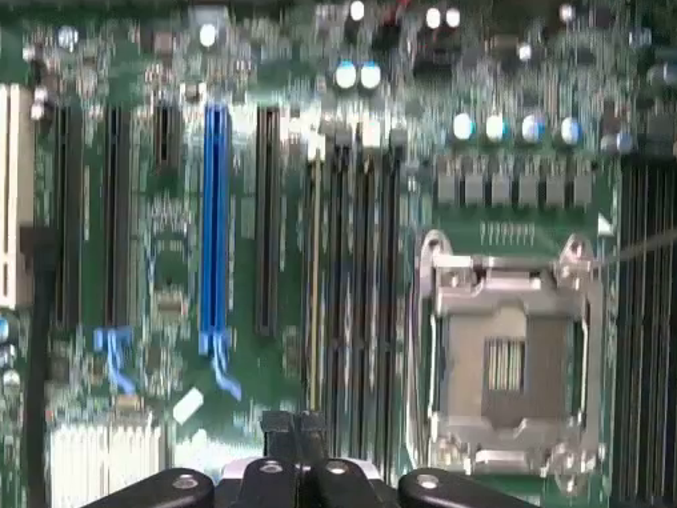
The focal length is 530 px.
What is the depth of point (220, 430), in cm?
21.5
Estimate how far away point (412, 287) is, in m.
0.210
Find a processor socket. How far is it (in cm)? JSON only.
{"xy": [515, 362], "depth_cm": 20.8}
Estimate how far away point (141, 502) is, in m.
0.092
